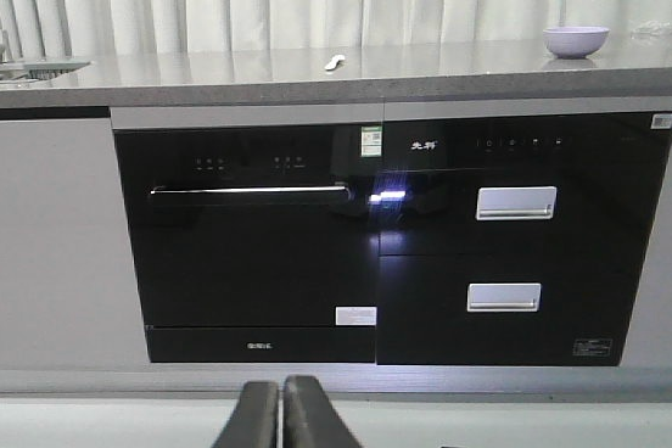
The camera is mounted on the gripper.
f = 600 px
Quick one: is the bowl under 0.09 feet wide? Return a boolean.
false
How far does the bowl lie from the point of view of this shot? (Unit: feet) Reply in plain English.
About 4.2 feet.
